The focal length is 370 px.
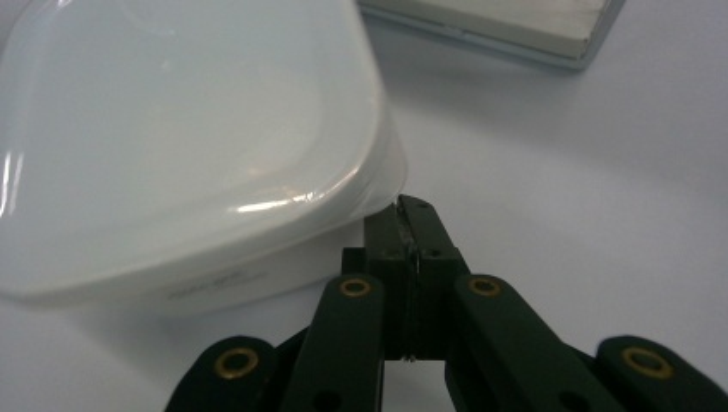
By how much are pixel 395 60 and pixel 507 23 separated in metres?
0.051

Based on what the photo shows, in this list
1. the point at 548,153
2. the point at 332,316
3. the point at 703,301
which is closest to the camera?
the point at 332,316

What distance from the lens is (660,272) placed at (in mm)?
124

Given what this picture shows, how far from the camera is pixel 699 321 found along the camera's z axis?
0.117 meters

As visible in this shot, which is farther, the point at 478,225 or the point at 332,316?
the point at 478,225

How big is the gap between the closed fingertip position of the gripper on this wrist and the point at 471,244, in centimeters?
4.1

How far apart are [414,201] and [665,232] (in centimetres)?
9.1

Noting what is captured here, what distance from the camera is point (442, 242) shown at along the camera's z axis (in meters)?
0.085

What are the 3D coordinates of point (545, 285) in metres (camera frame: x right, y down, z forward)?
(0.063, 0.028, 0.128)

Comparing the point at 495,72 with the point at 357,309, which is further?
the point at 495,72

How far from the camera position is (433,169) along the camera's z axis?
0.152 metres

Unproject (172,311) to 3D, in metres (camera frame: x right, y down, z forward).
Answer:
(-0.076, 0.042, 0.147)

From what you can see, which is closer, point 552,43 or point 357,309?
point 357,309

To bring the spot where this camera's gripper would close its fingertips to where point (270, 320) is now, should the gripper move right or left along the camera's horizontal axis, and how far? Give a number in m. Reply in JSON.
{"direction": "left", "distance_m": 0.041}

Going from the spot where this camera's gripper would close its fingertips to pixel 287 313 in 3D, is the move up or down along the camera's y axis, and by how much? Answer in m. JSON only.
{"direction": "down", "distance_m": 0.031}

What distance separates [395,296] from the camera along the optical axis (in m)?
0.079

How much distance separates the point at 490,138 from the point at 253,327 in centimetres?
11.7

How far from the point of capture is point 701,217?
0.421ft

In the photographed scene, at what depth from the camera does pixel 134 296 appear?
14.8 cm

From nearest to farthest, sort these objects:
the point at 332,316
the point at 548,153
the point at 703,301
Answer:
the point at 332,316 < the point at 703,301 < the point at 548,153

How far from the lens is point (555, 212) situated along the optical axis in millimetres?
138

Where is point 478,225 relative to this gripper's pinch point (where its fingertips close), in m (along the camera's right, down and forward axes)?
(0.034, 0.001, 0.028)

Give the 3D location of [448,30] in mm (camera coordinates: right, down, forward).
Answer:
(40, -82, 173)

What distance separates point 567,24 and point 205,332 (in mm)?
189

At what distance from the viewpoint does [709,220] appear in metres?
0.127

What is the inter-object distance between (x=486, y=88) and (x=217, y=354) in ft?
0.493

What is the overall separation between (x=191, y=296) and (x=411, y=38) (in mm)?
152
